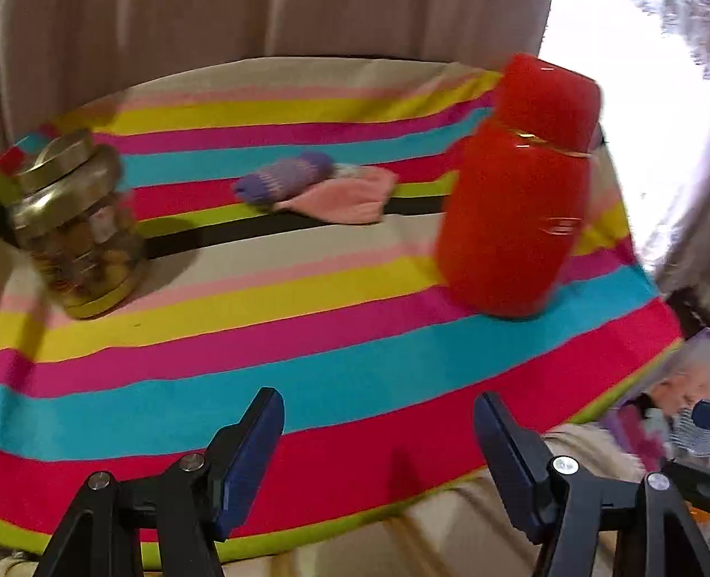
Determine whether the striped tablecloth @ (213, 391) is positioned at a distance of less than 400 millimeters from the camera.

yes

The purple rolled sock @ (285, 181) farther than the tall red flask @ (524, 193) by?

178 millimeters

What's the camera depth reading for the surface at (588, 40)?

529 millimeters

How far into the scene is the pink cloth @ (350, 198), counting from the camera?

419 millimeters

